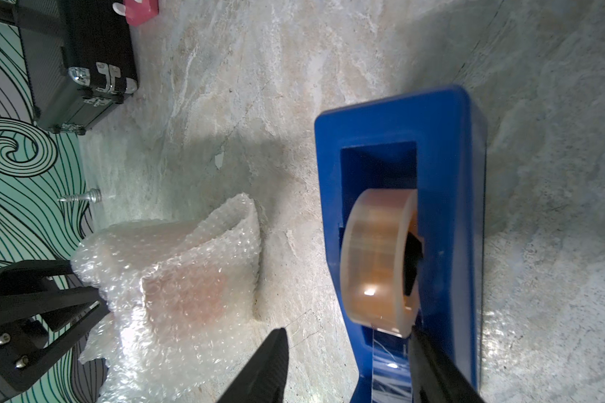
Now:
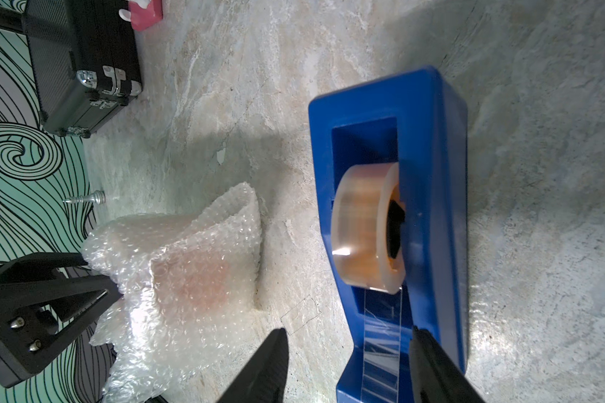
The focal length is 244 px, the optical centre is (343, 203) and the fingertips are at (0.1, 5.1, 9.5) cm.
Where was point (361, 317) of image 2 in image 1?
[368, 350]
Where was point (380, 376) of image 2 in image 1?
out of view
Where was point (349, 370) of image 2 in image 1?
out of view
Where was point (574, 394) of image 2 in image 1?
out of view
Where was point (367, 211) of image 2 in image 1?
[382, 245]
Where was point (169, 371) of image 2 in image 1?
[163, 390]
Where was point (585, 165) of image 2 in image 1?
out of view
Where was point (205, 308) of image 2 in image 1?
[200, 323]
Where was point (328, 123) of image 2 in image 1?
[337, 142]
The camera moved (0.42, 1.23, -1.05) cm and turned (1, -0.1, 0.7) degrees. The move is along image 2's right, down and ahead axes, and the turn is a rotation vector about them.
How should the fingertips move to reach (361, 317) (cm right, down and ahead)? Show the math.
Match in image 1: (368, 350)
Lens distortion: small
With the camera's turn undone = (368, 350) rotated by (-1, 0.1, -0.7) degrees = (371, 356)
Parallax in y = 356 - 317 = 39 px
Pixels from centre = 356 - 203 = 153 px
Depth = (focal length * move down - pixels from centre * move ahead) / parallax = (244 * 1.23 - 153 * (-1.05)) / 39 = (300.12 - (-160.65)) / 39 = 460.77 / 39 = 11.8 cm
Right of the camera ~ 0.9 cm
Down from the camera ~ 5.1 cm
From the fingertips = (right, down, depth) - fingertips = (0.9, 5.1, 11.8) - (0.1, 5.1, 9.5) = (0.8, 0.0, 2.3) cm
Between the fingers? no
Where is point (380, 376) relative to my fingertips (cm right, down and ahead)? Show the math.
Match in image 1: out of view, so can't triangulate
Depth ~ 11.2 cm
Right of the camera ~ 1.7 cm
Down from the camera ~ 7.4 cm
From the fingertips = (right, down, depth) - fingertips = (1.7, 7.4, 11.2) - (0.1, 5.1, 9.5) = (1.6, 2.3, 1.7) cm
Between the fingers? no
